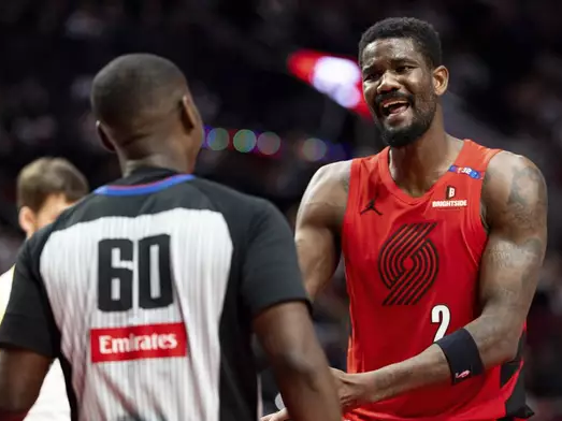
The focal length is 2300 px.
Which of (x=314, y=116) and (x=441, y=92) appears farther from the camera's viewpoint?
(x=314, y=116)

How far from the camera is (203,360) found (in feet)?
20.4

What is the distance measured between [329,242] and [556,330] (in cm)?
1461

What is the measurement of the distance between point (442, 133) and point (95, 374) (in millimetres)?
3431

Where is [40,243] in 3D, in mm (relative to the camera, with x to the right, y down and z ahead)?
(-685, 93, 6565)

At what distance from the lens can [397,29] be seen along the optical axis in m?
9.23

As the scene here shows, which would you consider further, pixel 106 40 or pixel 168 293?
pixel 106 40

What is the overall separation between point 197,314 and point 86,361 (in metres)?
0.39

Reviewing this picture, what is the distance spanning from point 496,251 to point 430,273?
0.30 meters

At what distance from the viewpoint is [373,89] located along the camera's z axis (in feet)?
30.1

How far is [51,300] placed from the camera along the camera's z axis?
255 inches

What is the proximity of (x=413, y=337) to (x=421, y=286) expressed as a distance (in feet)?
0.68

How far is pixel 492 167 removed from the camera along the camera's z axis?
30.1 feet

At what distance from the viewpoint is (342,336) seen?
2131 cm

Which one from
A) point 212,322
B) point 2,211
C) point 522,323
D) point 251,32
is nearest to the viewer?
point 212,322

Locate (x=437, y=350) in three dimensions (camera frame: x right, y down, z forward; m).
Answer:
(0.57, 0.51, 8.30)

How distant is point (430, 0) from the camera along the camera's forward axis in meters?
30.9

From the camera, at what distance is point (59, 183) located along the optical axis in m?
12.1

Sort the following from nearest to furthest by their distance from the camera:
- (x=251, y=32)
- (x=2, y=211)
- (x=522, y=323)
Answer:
(x=522, y=323)
(x=2, y=211)
(x=251, y=32)

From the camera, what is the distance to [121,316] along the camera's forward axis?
6.29 m

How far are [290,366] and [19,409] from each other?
2.70 ft

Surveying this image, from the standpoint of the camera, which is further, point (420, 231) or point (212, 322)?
point (420, 231)

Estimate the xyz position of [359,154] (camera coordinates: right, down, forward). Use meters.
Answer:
(0.86, -0.62, 25.18)
